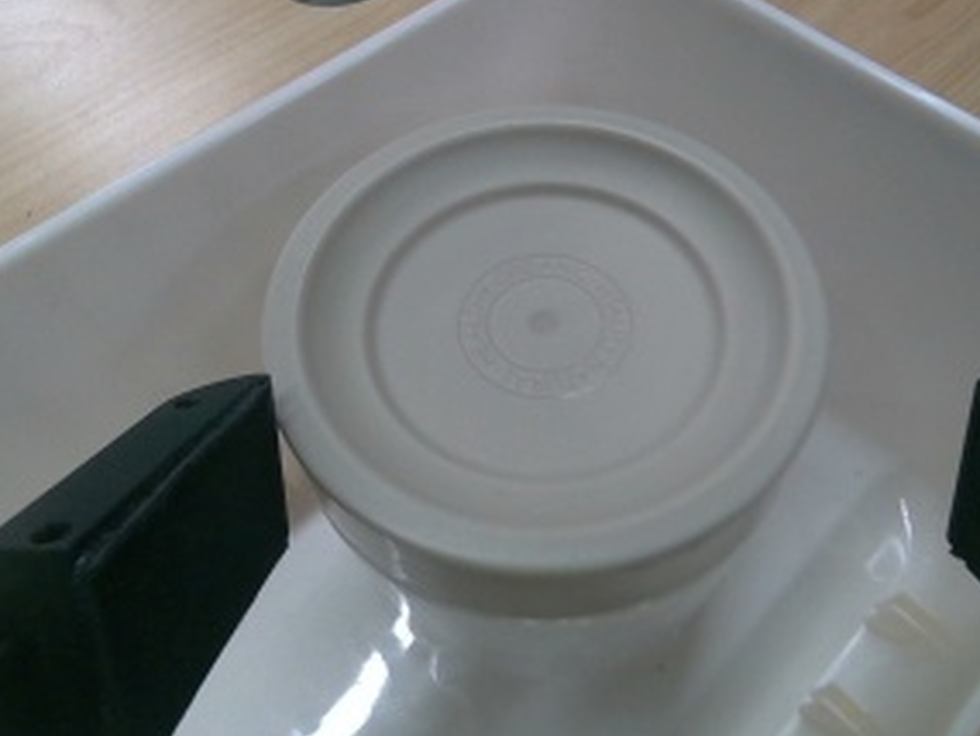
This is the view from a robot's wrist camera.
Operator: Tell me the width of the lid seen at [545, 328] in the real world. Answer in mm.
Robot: Around 75 mm
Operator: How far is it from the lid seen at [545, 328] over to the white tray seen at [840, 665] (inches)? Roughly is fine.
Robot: Around 4 in
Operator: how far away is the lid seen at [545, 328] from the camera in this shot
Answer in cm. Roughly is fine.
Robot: Around 11 cm
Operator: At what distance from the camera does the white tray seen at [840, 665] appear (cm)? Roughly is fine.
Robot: Around 16 cm
